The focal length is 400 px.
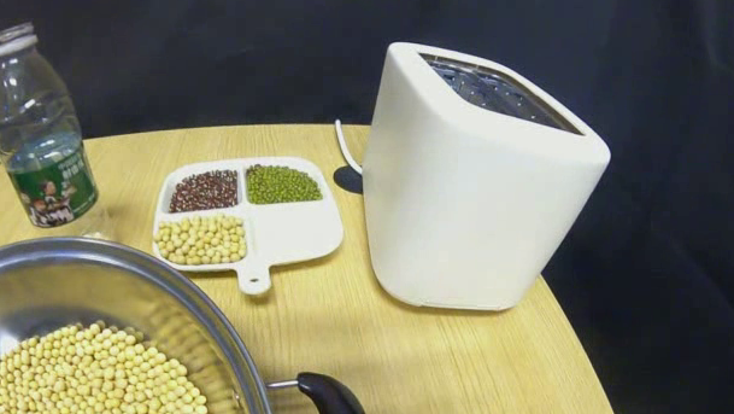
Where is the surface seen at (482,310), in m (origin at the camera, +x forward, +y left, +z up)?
(0.254, -0.083, -0.079)

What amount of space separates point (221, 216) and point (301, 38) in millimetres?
310

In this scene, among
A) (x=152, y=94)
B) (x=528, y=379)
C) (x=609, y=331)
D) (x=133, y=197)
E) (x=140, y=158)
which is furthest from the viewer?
(x=609, y=331)

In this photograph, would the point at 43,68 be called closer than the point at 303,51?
Yes

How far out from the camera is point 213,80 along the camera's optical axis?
1.490ft

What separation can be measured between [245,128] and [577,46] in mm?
512

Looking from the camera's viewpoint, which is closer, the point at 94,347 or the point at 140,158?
the point at 94,347

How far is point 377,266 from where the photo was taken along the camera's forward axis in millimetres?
245

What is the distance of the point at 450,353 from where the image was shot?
0.717 ft

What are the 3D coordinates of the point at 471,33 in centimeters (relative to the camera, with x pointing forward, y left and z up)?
(48.1, -15.4, 27.9)

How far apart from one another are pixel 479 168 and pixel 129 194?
0.980ft

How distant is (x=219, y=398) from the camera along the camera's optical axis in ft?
0.472

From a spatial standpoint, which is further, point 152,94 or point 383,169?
point 152,94

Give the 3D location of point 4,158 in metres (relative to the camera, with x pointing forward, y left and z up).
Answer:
(0.153, 0.209, 0.046)

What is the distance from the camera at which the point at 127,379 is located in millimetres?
150

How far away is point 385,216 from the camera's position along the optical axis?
241 millimetres

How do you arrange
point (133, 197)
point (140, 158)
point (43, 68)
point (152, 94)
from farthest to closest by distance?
1. point (152, 94)
2. point (140, 158)
3. point (133, 197)
4. point (43, 68)

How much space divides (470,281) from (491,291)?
1.9cm

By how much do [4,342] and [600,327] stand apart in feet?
2.351

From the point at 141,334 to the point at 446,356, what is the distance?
17.9 cm

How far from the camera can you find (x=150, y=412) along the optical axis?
138mm

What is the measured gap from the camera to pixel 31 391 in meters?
0.124

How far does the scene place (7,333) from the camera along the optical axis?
0.468 ft
